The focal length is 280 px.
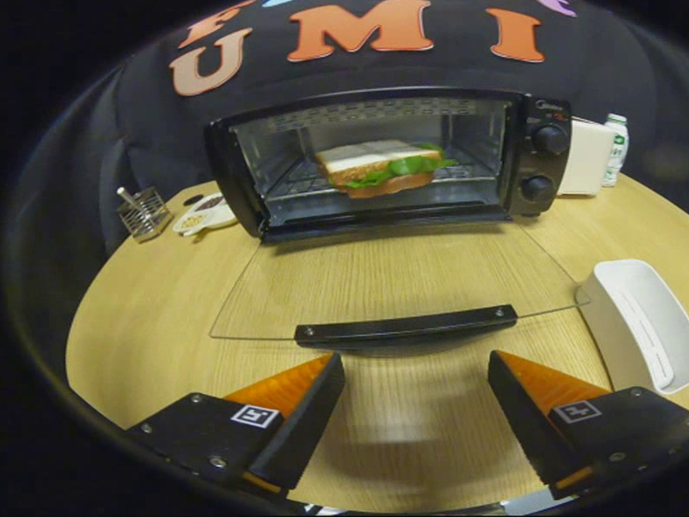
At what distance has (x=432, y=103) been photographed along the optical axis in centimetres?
21.7

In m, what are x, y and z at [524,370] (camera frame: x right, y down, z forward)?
(0.080, 0.061, 0.101)

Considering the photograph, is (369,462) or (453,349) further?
(453,349)

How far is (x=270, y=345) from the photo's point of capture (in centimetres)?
23.0

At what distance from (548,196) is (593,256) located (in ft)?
0.31

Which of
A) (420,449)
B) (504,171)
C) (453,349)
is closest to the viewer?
(420,449)

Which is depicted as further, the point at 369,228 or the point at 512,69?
the point at 512,69

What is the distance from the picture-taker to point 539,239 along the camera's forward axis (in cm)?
25.8

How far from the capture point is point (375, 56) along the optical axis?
45.9 cm

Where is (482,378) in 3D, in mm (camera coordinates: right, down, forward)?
(92, 99, 164)

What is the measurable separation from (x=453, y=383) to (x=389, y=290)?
0.363 feet

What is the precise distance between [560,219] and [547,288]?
0.14m

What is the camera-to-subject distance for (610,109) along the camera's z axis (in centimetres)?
40.4

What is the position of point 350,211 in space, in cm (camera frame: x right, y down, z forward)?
(0.5, -6.1, 31.6)

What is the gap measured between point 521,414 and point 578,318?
0.16 m

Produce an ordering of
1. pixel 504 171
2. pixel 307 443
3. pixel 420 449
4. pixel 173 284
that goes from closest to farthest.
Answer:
pixel 307 443 → pixel 420 449 → pixel 504 171 → pixel 173 284

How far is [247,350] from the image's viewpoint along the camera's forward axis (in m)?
0.23

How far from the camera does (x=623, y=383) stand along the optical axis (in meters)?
0.10

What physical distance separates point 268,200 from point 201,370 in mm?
219

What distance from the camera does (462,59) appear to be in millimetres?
434

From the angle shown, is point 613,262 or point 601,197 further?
point 601,197

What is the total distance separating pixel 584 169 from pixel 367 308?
1.214 ft

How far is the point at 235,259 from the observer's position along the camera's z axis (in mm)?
341
